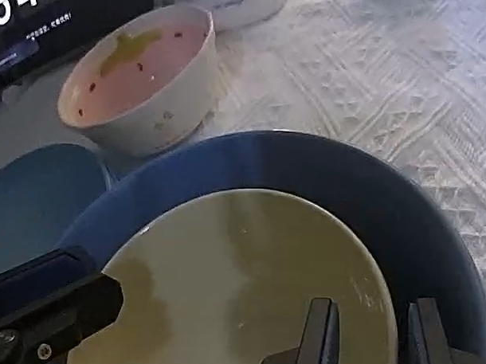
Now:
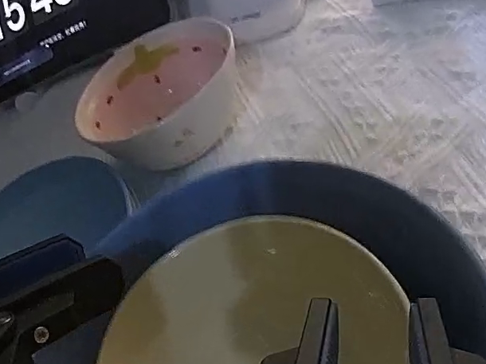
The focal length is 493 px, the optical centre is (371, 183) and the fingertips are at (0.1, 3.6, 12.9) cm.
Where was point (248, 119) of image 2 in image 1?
[230, 102]
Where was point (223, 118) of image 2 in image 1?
[204, 101]
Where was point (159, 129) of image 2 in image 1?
[140, 112]
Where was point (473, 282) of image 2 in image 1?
[456, 261]
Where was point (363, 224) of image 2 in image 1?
[344, 203]
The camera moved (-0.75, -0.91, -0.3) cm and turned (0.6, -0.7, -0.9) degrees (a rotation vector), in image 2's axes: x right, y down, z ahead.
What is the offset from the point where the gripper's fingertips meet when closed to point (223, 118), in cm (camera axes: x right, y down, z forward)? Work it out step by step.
Match in image 1: (204, 101)
Lens distortion: too large to triangulate
Depth by eye ≈ 29.2 cm
Right of the camera ≈ -9.1 cm
Down from the camera ≈ -4.0 cm
Offset = (right, down, depth) − fingertips = (-9.1, -4.0, 29.2) − (0.1, 3.6, 12.9) = (-9.2, -7.6, 16.3) cm
Between the fingers? no
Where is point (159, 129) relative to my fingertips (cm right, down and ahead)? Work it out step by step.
Match in image 1: (140, 112)
Lens distortion: too large to triangulate
Depth by eye ≈ 25.3 cm
Right of the camera ≈ -11.7 cm
Down from the camera ≈ -3.0 cm
Offset = (right, down, depth) − fingertips = (-11.7, -3.0, 25.3) − (0.1, 3.6, 12.9) = (-11.8, -6.6, 12.4) cm
Between the fingers? no
